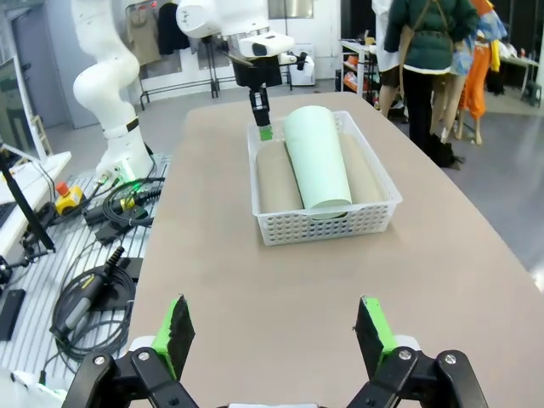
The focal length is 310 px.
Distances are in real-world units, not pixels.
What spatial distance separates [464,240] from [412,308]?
6.84 inches

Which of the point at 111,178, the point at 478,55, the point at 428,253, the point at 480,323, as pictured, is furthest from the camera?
the point at 478,55

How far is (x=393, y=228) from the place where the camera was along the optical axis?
471 mm

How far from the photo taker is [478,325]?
1.040 feet

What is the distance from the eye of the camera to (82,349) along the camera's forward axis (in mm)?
469

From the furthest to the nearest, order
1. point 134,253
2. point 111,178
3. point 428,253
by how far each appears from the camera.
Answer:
point 111,178, point 134,253, point 428,253

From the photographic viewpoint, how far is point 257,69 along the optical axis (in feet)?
1.63

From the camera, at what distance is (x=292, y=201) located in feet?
1.43

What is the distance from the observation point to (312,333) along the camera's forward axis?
1.134 ft

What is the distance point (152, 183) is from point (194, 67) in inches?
129.69

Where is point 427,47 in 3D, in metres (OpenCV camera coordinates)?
(0.899, -0.973, 1.458)

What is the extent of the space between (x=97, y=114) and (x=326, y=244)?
69.7cm

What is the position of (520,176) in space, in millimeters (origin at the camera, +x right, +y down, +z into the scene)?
(2059, -314, 1972)

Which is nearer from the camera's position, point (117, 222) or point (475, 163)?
point (117, 222)

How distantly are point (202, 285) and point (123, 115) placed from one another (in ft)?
2.00

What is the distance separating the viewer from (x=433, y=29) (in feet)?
4.64

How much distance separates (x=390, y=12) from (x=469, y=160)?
1395 mm

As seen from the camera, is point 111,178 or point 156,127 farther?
point 156,127

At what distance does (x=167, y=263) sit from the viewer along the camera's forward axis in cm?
45.0

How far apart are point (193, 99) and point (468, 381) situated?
3.98 m

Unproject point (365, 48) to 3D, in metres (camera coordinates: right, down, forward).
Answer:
(0.859, -1.539, 2.507)

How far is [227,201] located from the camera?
559 millimetres

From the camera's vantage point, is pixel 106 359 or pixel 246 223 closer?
pixel 106 359
